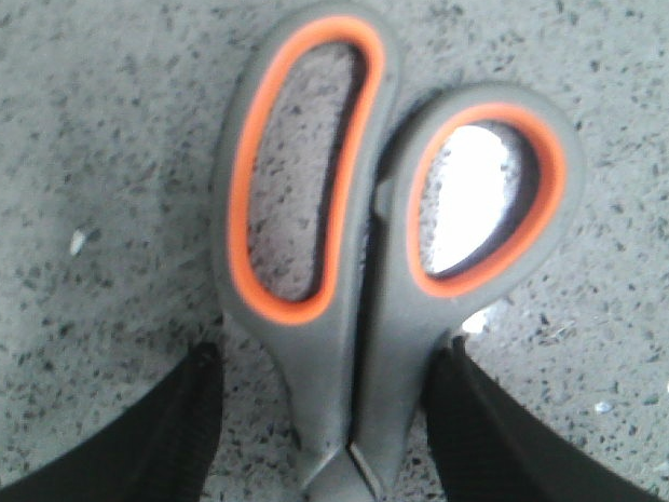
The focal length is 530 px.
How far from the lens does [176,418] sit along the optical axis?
0.269 ft

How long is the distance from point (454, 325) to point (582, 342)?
0.106ft

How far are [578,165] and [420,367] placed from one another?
0.056 meters

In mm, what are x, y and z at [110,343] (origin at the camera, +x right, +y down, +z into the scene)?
(-52, 21, 125)

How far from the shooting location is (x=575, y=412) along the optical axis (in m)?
0.128

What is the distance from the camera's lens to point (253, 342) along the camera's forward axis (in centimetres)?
12.6

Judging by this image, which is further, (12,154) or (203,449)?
(12,154)

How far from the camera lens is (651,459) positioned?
0.424 ft

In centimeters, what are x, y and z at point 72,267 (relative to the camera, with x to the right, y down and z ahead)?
(-6.0, 0.4, 12.3)

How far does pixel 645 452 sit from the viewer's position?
0.423 feet

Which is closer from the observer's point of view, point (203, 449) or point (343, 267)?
point (203, 449)

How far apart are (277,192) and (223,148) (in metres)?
0.016

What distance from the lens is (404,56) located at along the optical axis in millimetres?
117

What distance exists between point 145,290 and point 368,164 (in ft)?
0.194

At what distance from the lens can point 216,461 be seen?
0.128 m

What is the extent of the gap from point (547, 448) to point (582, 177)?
0.063 m

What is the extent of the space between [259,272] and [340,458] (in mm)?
46

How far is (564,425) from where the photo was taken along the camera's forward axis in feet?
0.420

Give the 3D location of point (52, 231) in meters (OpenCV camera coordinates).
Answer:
(-0.064, -0.004, 0.122)

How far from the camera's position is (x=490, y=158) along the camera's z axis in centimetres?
12.1
